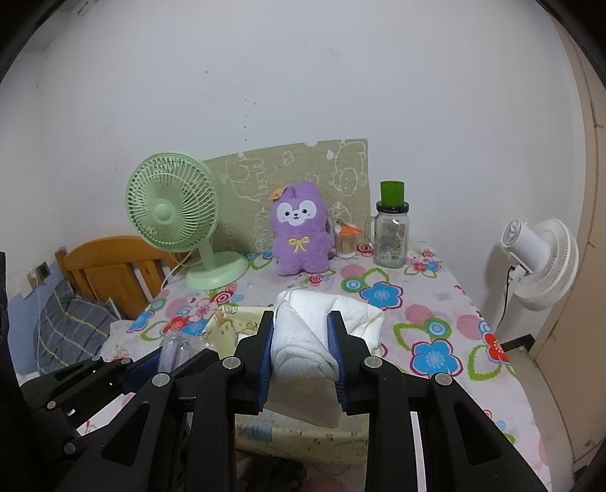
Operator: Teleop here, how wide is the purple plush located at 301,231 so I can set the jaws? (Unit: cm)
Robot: About 12.5 cm.
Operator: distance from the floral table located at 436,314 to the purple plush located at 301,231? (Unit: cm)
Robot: About 31.9 cm.
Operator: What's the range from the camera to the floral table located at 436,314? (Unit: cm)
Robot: About 34.4 cm.
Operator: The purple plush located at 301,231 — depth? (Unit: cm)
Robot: About 50.2 cm.
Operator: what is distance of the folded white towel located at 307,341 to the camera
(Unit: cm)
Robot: About 9.0 cm.
